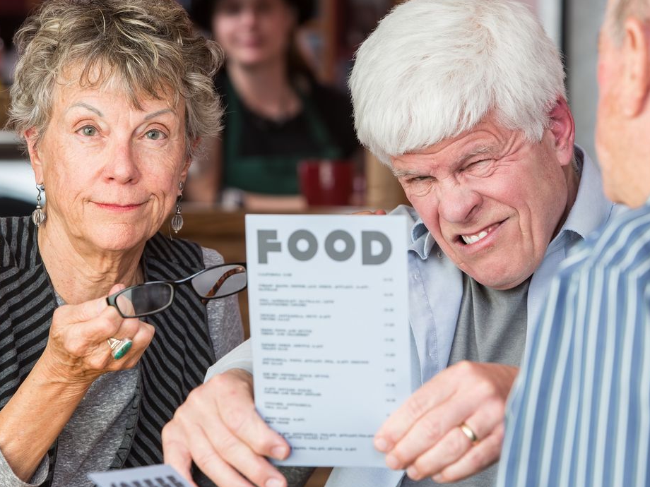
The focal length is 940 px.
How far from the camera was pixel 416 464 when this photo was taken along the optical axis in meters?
1.04

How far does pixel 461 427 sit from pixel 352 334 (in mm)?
156

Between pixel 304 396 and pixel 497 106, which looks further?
pixel 497 106

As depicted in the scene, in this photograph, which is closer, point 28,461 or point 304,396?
point 304,396

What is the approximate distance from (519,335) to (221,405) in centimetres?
58

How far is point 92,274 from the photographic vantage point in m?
1.67

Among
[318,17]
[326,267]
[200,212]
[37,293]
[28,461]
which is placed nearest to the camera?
[326,267]

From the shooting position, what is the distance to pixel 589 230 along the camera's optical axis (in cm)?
146

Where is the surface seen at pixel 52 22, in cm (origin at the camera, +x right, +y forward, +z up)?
(-48, 165, 39)

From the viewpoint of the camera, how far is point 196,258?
1897mm

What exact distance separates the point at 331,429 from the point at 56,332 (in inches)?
17.7

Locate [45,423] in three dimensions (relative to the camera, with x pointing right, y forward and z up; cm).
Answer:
(-40, 135, -26)

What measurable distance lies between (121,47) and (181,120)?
0.53ft

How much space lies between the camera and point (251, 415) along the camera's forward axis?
109 cm

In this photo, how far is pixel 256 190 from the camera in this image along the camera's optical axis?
483 centimetres

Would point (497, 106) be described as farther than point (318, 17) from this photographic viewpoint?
No

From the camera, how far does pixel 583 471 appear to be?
799 mm

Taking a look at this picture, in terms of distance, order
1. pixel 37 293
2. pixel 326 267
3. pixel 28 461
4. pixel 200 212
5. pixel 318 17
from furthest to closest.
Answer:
pixel 318 17
pixel 200 212
pixel 37 293
pixel 28 461
pixel 326 267

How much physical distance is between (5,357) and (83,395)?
22 cm

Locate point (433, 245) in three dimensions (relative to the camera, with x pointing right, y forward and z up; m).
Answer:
(0.18, 1.60, 0.00)

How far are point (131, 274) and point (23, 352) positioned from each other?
259mm

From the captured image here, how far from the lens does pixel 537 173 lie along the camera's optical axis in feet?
4.80

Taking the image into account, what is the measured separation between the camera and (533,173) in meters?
1.46
